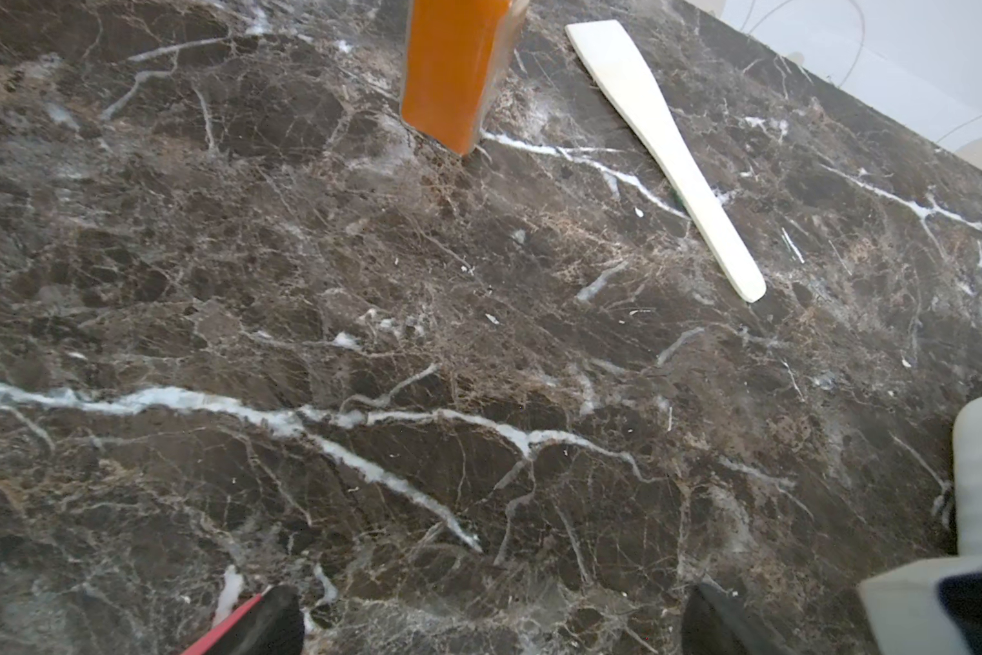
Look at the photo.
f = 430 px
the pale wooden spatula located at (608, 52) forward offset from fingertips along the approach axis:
29.2 cm
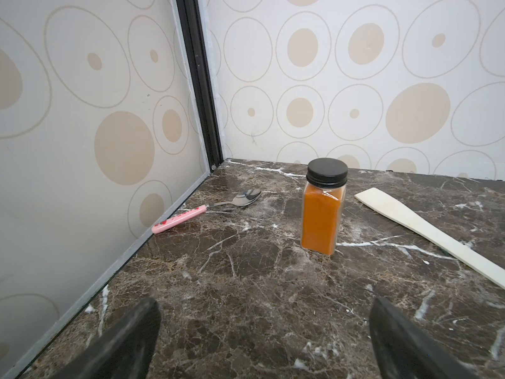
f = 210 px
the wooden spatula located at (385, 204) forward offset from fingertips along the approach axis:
22.8 cm
